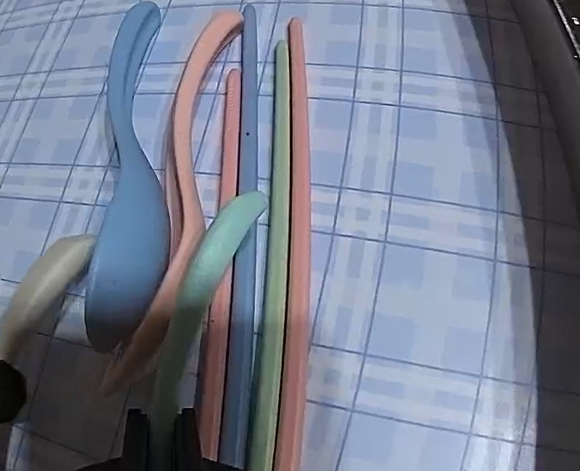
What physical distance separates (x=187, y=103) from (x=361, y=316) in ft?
0.31

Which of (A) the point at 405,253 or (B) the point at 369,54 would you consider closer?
(A) the point at 405,253

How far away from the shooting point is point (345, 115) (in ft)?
0.58

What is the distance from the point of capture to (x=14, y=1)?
0.25m

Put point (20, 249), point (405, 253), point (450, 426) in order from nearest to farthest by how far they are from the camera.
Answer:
1. point (450, 426)
2. point (405, 253)
3. point (20, 249)

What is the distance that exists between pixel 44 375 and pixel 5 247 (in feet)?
0.19

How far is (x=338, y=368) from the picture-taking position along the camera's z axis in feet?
0.47

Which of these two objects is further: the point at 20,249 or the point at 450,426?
the point at 20,249

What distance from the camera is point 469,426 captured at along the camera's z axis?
0.13 metres

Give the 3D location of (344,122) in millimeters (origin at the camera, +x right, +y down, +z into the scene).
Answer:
(20, -39, 176)

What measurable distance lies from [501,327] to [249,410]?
0.257ft

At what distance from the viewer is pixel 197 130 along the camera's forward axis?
18.5 centimetres

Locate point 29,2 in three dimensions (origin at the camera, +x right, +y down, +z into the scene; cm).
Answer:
(-13.5, -13.5, 24.2)

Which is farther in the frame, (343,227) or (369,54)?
(369,54)

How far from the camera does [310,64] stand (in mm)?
188

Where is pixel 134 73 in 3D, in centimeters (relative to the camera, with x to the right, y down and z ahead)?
(-6.1, -6.8, 19.8)

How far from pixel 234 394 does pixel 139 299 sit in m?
0.04

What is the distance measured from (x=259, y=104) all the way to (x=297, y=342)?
0.09m

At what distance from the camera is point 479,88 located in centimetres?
17.3

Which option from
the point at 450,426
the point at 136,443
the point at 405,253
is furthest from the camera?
the point at 405,253

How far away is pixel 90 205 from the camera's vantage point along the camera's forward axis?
180 mm

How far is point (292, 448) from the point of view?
13.5 cm

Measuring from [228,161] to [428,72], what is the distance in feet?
0.27
